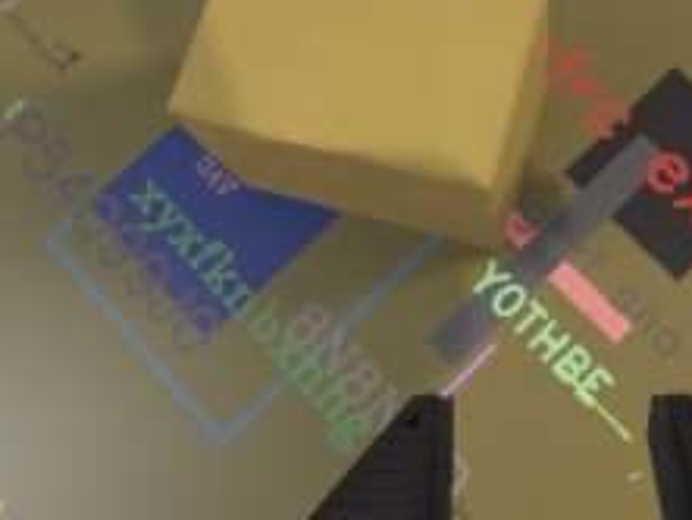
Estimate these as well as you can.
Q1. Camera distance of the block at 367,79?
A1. About 192mm

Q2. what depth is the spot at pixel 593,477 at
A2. About 221mm

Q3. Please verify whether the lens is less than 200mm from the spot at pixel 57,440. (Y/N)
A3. N

